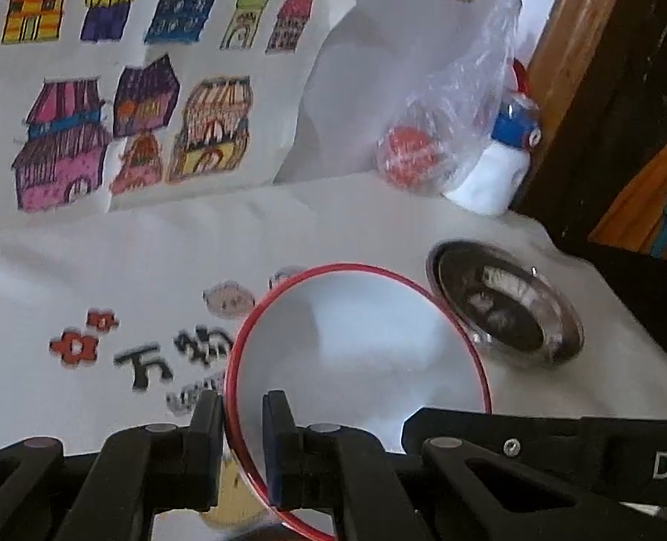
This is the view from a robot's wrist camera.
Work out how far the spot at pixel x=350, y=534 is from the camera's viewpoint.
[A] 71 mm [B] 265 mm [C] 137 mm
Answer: [A] 71 mm
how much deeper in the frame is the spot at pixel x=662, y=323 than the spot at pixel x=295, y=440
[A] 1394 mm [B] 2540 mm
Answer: [A] 1394 mm
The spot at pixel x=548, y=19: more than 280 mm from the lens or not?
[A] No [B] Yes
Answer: [B] Yes
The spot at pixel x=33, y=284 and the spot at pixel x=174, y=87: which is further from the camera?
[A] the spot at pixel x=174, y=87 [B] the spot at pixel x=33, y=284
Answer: [A] the spot at pixel x=174, y=87
